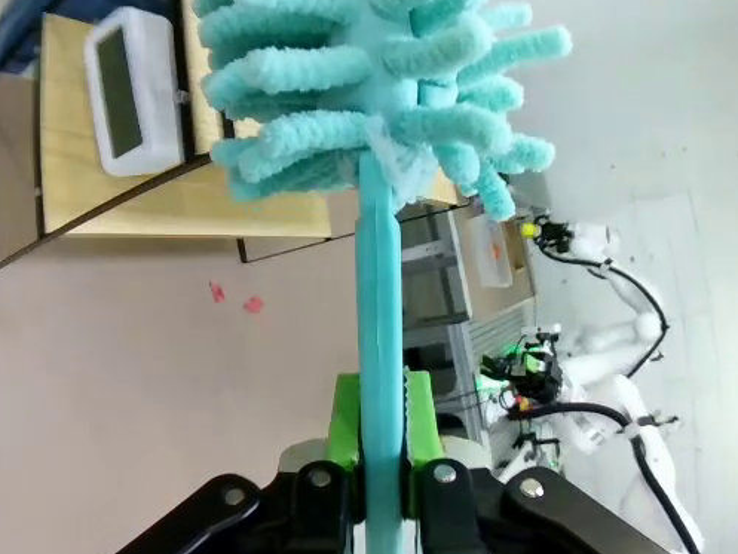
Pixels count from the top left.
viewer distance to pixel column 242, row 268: 78 centimeters
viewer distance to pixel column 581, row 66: 315 centimeters
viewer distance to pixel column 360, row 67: 10 centimeters
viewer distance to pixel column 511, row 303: 229 centimeters
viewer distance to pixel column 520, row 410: 100 centimeters
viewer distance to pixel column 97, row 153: 40 centimeters
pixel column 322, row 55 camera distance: 10 centimeters
